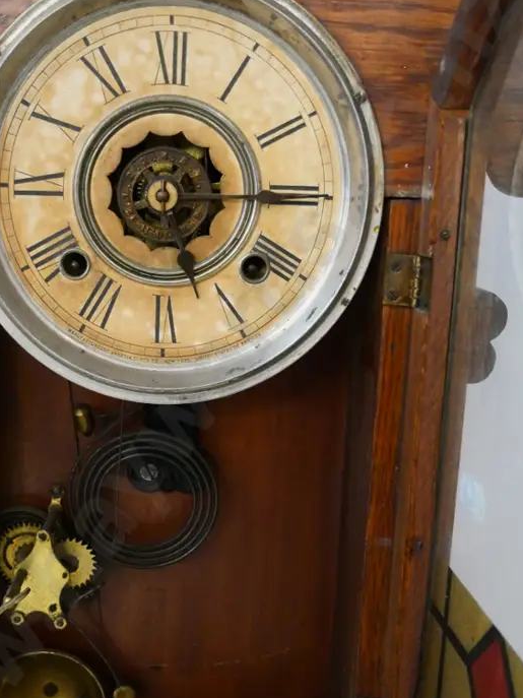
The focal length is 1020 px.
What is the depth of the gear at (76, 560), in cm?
43.7
